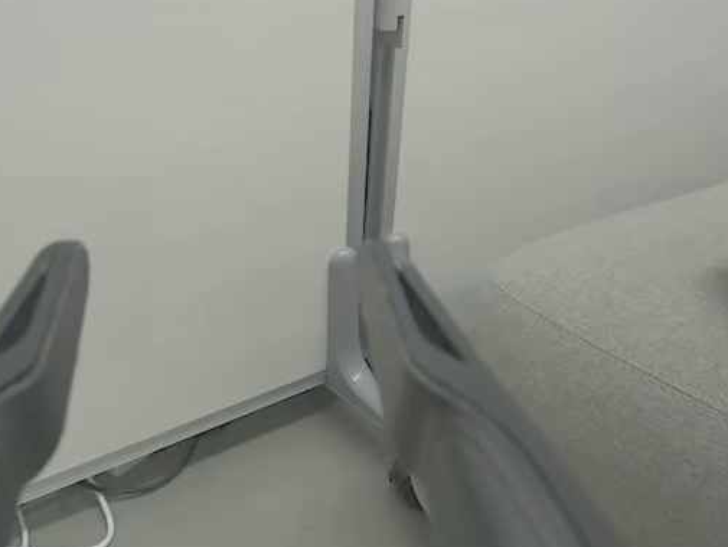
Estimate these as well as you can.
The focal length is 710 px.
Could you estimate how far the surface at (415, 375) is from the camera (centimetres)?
Depth: 8.0 centimetres.
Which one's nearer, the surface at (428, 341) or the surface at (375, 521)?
Looks like the surface at (428, 341).
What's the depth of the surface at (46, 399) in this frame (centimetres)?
Around 8.1 centimetres.
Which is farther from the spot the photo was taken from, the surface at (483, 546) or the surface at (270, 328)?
It would be the surface at (270, 328).
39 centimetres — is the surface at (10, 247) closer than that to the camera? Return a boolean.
False
